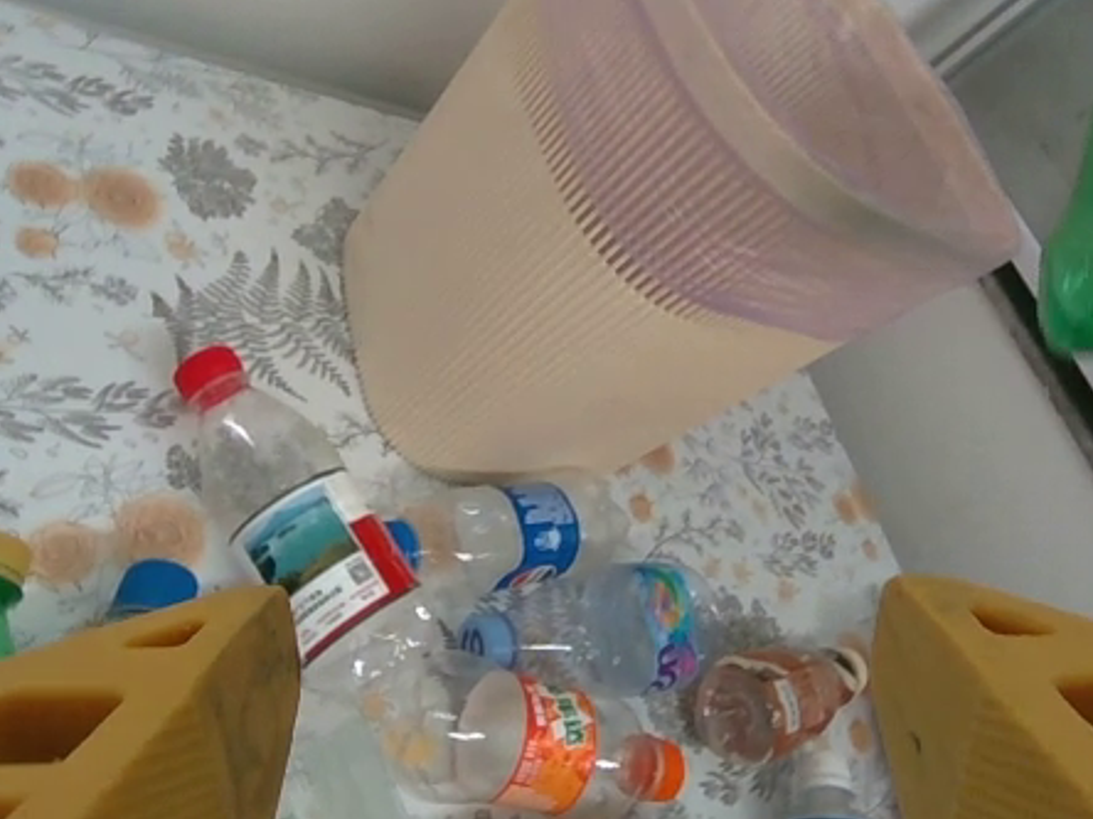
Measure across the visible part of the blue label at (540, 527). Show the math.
Real span ~ 5.2 cm
Edges: (536, 582), (544, 483)
Span in pixels = sqrt((544 - 536)**2 + (582 - 483)**2) = 99 px
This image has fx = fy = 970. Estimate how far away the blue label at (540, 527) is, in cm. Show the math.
Depth = focal length * real span / span in pixels = 970 * 5.2 / 99 = 50.9 cm
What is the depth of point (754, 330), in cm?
45.6
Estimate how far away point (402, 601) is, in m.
0.420
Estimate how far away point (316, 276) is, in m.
0.589
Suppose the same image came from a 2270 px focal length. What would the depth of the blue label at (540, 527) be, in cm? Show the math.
Depth = focal length * real span / span in pixels = 2270 * 5.2 / 99 = 119.2 cm
